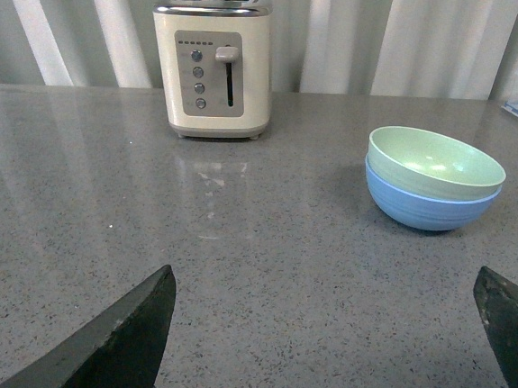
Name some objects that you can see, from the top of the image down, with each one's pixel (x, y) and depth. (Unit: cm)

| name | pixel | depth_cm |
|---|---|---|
| light green bowl | [421, 162] | 42.8 |
| blue bowl | [409, 209] | 34.2 |

